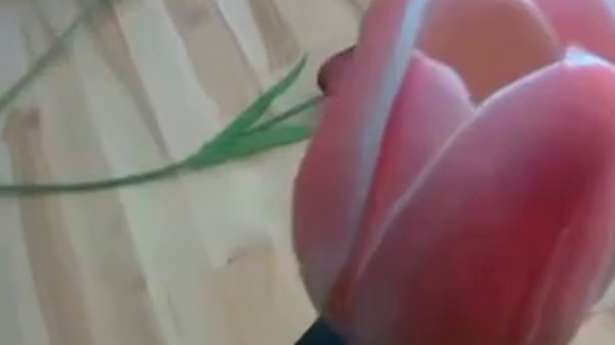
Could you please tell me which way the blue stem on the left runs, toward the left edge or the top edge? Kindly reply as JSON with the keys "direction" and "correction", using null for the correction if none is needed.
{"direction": "toward the left edge", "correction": "The stem is green, not blue."}
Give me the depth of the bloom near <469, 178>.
Around 2.7 inches
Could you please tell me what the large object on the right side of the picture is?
A pink tulip flower
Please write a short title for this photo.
Flowers on a Wooden Surface
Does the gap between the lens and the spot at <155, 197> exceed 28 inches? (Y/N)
N
